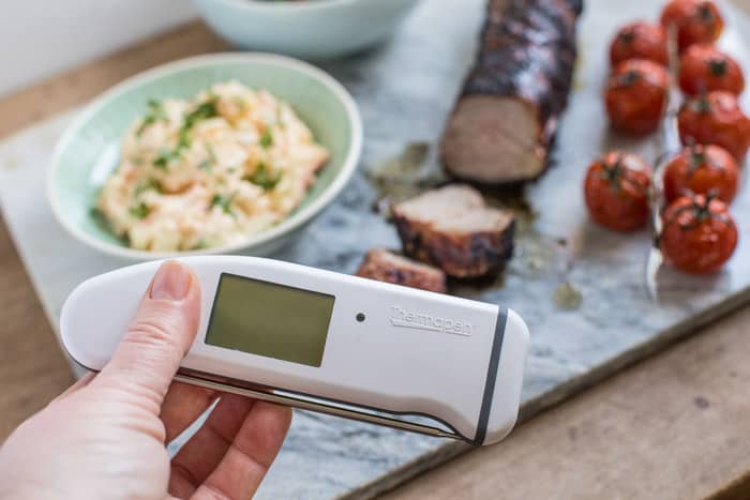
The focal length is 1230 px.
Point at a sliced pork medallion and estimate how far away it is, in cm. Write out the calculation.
Location: (455, 231)
Edge pixels: (392, 212), (512, 247)
Apparent size = √((512 − 392)² + (247 − 212)²) = 125 px
Physical size ≈ 5.7 cm
Distance = focal length × physical size / apparent size = 1230 × 5.7 / 125 = 56.1 cm
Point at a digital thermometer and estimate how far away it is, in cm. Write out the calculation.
Location: (327, 343)
Edge pixels: (66, 301), (520, 375)
Apparent size = √((520 − 66)² + (375 − 301)²) = 460 px
Physical size ≈ 16.6 cm
Distance = focal length × physical size / apparent size = 1230 × 16.6 / 460 = 44.4 cm
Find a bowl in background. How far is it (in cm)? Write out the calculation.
Location: (184, 81)
Edge pixels: (49, 171), (358, 111)
Apparent size = √((358 − 49)² + (171 − 111)²) = 315 px
Physical size ≈ 15.7 cm
Distance = focal length × physical size / apparent size = 1230 × 15.7 / 315 = 61.3 cm
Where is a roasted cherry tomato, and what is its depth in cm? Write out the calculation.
Location: (618, 191)
Edge pixels: (617, 151), (619, 230)
Apparent size = √((619 − 617)² + (230 − 151)²) = 79 px
Physical size ≈ 3.6 cm
Distance = focal length × physical size / apparent size = 1230 × 3.6 / 79 = 56.1 cm
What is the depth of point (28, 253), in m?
0.600
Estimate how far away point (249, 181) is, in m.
0.585
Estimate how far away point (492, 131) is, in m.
0.592
